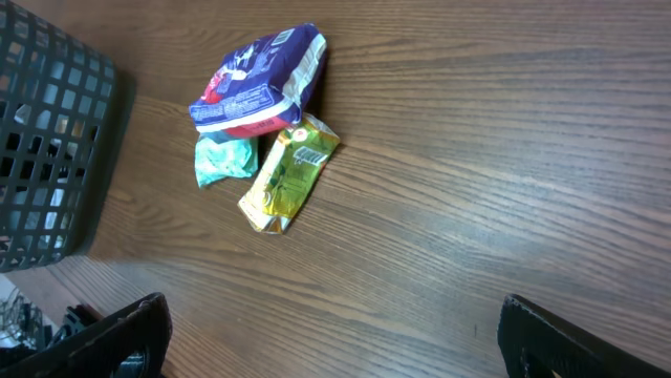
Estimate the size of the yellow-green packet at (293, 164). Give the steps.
Actual span: about 13.4 cm
Edge pixels: (255, 229), (319, 121)
Span in pixels = sqrt((319 - 255)^2 + (229 - 121)^2) = 126 px
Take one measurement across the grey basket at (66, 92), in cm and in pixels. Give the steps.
Actual span: about 33.9 cm
Edge pixels: (67, 35), (67, 255)
Span in pixels = 255 - 35 = 220 px
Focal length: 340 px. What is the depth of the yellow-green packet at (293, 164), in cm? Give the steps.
Depth = focal length * actual span / span in pixels = 340 * 13.4 / 126 = 36.2 cm
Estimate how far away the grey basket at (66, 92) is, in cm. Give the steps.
Depth = focal length * actual span / span in pixels = 340 * 33.9 / 220 = 52.4 cm
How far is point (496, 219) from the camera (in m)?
0.305
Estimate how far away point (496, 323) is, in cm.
29.3
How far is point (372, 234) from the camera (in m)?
0.356
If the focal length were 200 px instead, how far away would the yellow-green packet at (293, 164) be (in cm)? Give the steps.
Depth = focal length * actual span / span in pixels = 200 * 13.4 / 126 = 21.3 cm
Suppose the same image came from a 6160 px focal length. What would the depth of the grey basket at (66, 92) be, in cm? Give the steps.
Depth = focal length * actual span / span in pixels = 6160 * 33.9 / 220 = 949.2 cm
